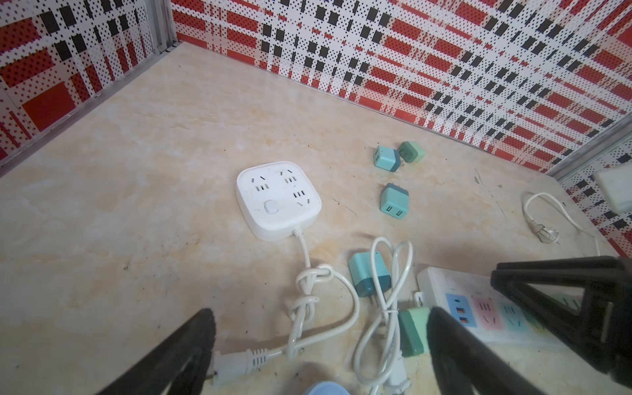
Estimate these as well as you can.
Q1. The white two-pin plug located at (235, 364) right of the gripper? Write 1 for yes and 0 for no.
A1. 0

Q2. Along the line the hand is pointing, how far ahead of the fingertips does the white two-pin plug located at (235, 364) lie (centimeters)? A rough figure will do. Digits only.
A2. 4

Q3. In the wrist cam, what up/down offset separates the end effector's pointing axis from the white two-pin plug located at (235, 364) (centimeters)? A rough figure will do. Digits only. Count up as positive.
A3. -11

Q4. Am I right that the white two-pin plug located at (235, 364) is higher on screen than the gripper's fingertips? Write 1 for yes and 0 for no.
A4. 0

